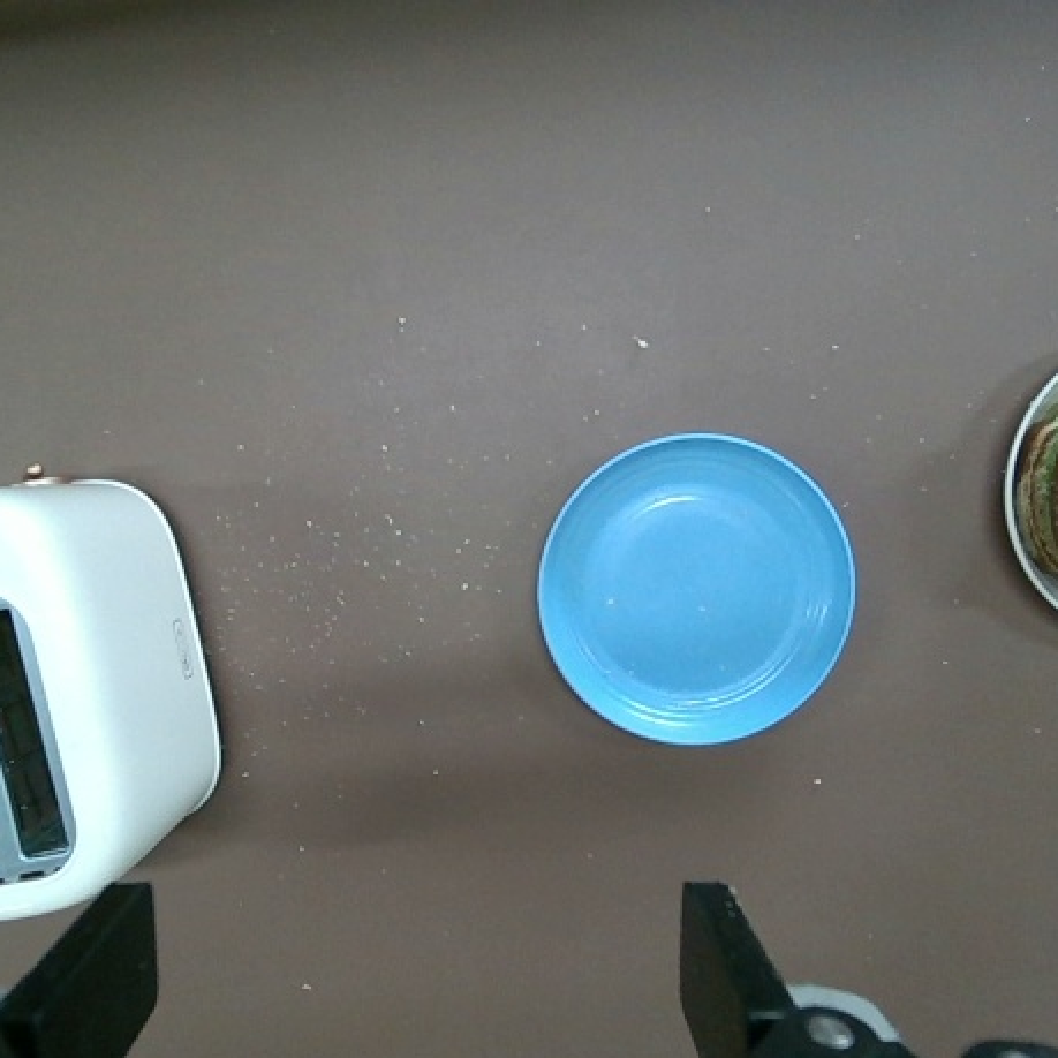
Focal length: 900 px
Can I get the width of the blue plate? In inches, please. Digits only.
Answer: 7.7
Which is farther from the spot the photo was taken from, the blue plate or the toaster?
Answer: blue plate
